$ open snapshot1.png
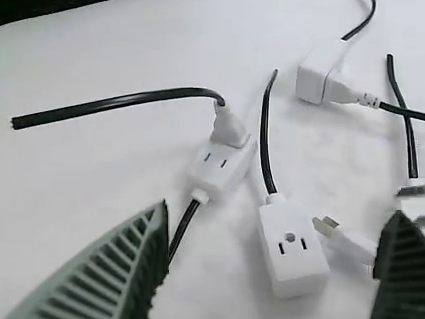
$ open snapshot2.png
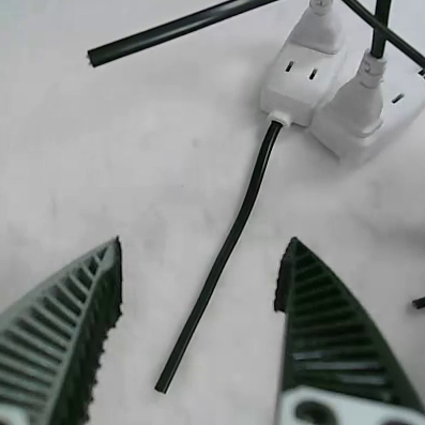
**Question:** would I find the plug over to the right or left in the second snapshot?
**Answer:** right

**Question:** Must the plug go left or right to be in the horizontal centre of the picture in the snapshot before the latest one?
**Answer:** left

